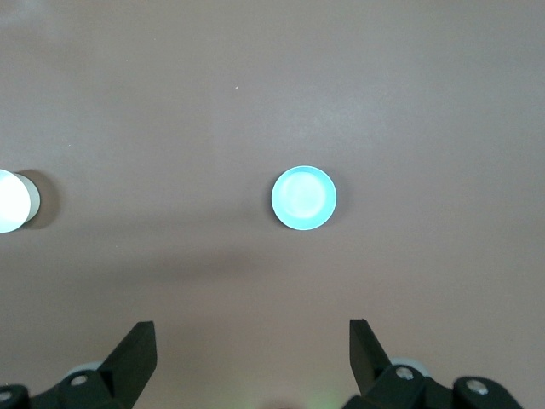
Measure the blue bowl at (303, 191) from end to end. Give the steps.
True span ≈ 12.3 cm
Edges: (304, 165), (304, 229)
Apparent span = 229 - 165 = 64 px
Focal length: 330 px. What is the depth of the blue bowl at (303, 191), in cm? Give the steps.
Distance from the camera = focal length · true span / apparent span = 330 · 12.3 / 64 = 63.4 cm
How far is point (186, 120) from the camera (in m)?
0.629
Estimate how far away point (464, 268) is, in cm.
67.0
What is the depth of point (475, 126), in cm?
62.8
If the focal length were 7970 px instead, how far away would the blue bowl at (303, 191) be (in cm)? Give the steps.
Distance from the camera = focal length · true span / apparent span = 7970 · 12.3 / 64 = 1531.7 cm
